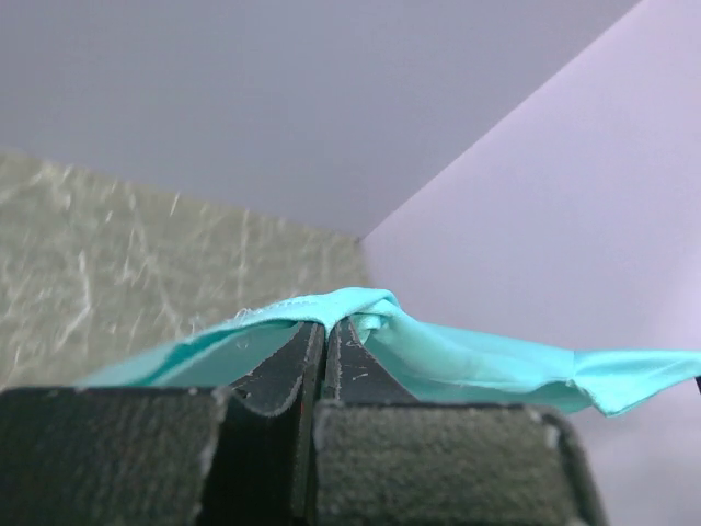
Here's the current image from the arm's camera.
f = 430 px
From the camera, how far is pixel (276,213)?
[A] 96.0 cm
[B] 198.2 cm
[A] 96.0 cm
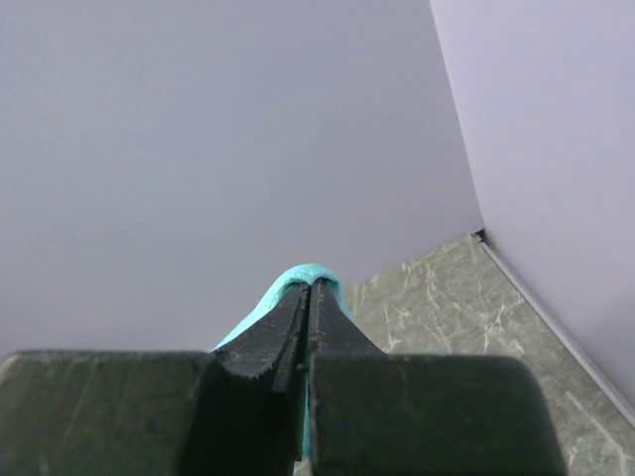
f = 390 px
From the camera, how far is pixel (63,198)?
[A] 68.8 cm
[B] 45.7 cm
[A] 68.8 cm
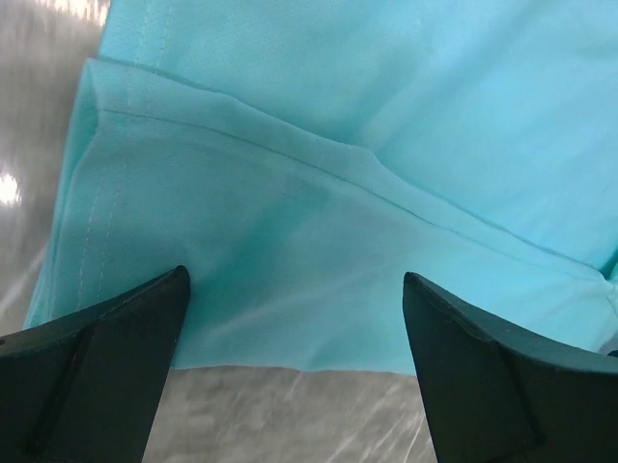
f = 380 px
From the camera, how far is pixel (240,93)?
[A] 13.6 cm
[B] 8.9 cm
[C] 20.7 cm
[A] 13.6 cm
